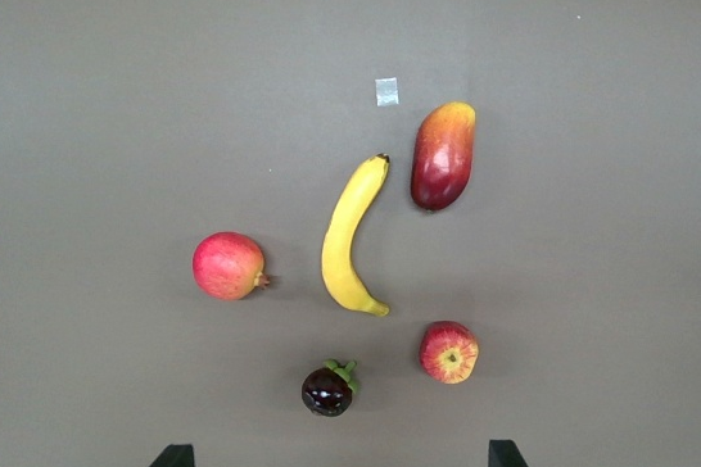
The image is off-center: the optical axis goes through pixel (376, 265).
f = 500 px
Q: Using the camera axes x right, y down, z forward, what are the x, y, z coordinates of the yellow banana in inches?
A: [-1.1, -1.4, 22.4]
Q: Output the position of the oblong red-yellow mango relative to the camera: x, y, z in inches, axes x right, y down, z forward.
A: [2.8, -4.7, 20.7]
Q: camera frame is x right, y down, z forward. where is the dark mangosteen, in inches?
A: [-2.3, 5.6, 22.6]
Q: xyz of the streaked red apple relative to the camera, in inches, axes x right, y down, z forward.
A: [3.2, 3.8, 21.9]
